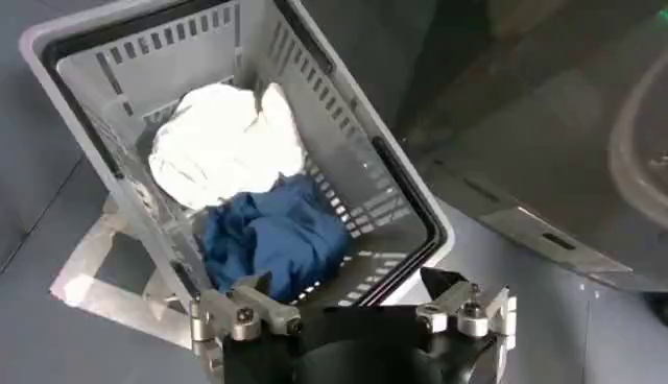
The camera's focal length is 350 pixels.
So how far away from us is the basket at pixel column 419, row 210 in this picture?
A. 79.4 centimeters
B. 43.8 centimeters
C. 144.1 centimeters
B. 43.8 centimeters
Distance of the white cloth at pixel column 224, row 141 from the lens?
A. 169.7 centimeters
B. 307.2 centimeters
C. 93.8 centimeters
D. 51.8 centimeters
D. 51.8 centimeters
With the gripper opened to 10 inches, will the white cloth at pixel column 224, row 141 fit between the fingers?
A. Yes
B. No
A. Yes
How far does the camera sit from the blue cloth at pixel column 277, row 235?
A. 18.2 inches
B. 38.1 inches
A. 18.2 inches
